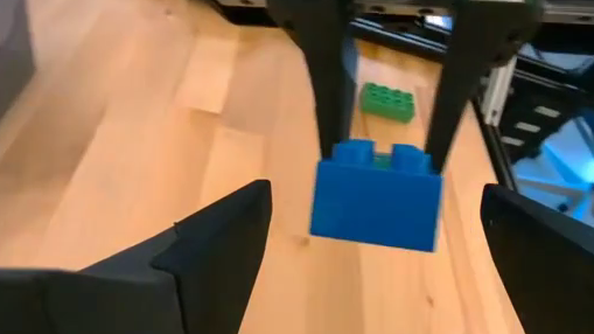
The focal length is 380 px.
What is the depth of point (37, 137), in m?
0.297
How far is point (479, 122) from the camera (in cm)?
53.3
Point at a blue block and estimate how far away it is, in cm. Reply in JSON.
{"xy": [364, 203], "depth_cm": 12.8}
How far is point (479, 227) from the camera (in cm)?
41.0
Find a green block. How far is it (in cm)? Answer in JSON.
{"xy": [388, 102], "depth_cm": 45.3}
